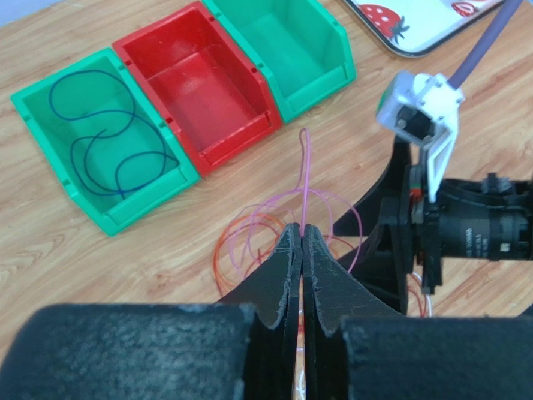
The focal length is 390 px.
Q: Is the red plastic bin located at x=199, y=78 slimmer than 4.9 cm? Yes or no?
A: No
Q: In terms of width, is the green plastic bin located at x=122, y=165 smaller than 20 cm? Yes or no?
A: Yes
Q: To get the green plastic bin located at x=122, y=165 to the red plastic bin located at x=199, y=78, which way does it have to go in the frame: down or up?
A: up
